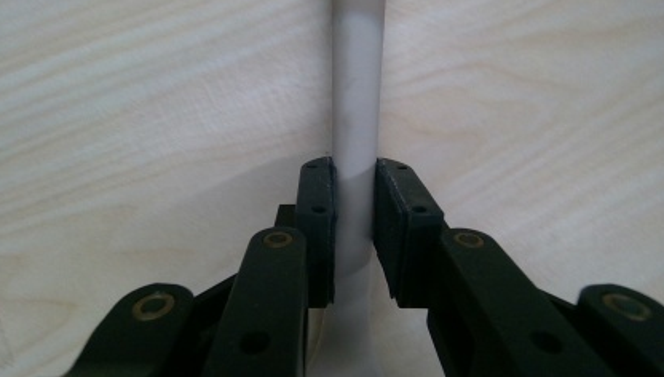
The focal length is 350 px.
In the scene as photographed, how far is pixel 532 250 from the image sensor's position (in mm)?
116

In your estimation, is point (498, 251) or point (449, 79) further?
point (449, 79)

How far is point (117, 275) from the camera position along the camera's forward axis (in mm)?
110

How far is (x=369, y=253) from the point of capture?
0.322 ft

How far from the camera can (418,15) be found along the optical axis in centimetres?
11.9

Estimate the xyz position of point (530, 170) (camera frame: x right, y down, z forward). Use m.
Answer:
(0.068, -0.006, 0.118)

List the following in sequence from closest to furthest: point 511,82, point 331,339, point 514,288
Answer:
point 514,288 → point 331,339 → point 511,82

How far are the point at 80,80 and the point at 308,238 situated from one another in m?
0.097

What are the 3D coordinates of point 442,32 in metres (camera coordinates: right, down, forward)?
(0.038, -0.054, 0.119)

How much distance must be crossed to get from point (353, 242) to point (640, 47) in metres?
0.124

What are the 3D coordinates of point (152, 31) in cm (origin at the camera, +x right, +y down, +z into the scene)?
(-6.0, -5.3, 11.5)

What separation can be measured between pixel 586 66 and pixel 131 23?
0.513 feet

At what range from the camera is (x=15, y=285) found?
10.9 cm

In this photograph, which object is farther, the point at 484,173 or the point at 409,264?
the point at 484,173

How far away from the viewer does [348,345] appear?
0.322 feet

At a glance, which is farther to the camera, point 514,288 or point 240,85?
point 240,85

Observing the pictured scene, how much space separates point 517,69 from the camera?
0.119 meters

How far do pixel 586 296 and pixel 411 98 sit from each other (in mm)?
77

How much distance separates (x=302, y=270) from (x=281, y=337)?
0.63 inches

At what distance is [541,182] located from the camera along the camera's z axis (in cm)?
11.8

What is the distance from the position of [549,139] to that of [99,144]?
0.151 meters

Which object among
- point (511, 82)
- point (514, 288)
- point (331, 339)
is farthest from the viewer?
point (511, 82)

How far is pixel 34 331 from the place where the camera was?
0.355ft
